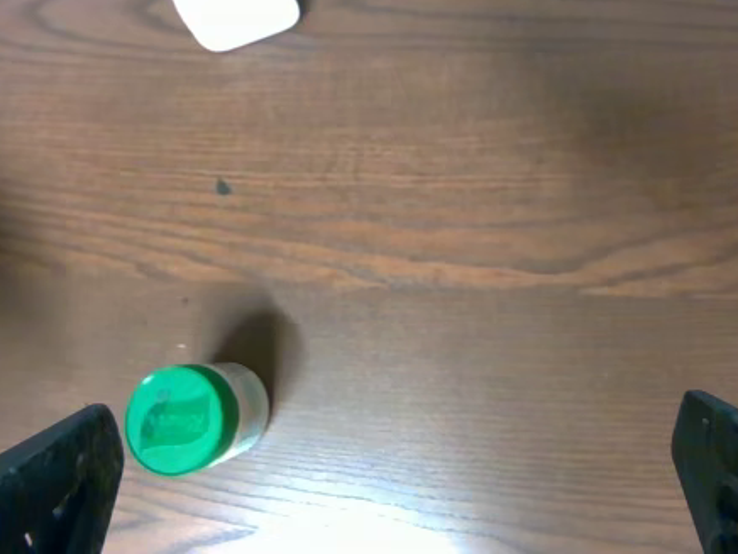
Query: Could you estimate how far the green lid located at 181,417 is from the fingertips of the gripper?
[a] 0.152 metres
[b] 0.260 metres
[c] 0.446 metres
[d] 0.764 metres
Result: [b] 0.260 metres
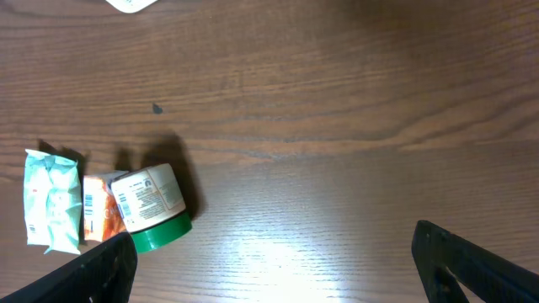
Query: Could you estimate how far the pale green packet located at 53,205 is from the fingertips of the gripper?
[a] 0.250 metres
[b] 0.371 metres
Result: [b] 0.371 metres
